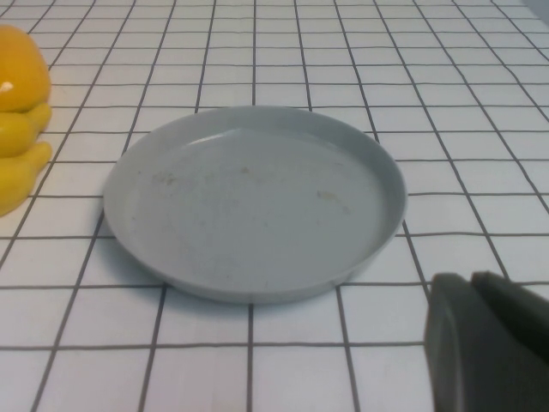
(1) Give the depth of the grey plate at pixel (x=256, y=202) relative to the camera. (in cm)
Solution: 35.5 cm
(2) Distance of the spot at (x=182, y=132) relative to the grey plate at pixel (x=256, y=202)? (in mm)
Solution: 93 mm
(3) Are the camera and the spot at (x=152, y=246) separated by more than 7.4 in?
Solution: yes
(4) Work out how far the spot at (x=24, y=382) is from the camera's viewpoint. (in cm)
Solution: 25.4 cm
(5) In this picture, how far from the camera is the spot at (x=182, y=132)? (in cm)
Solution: 40.2 cm
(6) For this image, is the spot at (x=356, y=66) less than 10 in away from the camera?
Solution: no
